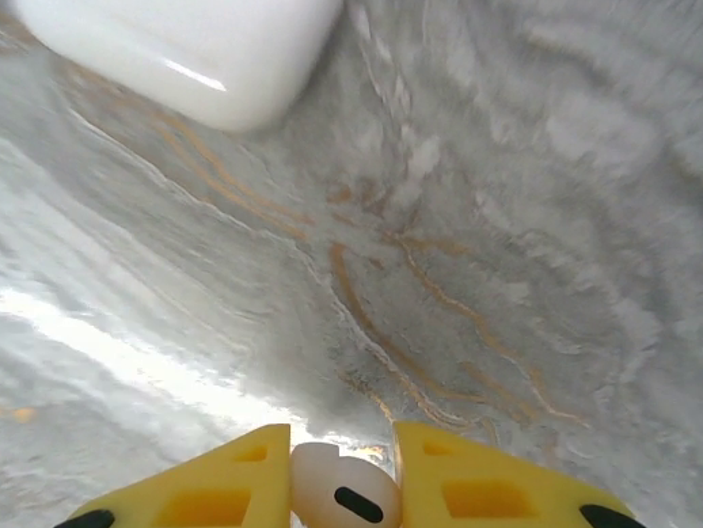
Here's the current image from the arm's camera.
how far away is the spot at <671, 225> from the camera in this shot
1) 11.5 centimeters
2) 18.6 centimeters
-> 1
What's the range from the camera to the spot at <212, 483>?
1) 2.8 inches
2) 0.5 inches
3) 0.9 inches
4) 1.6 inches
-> 1
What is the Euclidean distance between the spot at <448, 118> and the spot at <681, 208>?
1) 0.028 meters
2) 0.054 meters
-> 2
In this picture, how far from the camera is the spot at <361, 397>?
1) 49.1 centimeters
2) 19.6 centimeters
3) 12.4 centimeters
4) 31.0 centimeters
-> 3
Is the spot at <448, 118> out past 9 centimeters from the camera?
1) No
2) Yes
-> 2
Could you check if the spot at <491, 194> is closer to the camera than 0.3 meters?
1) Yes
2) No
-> 1
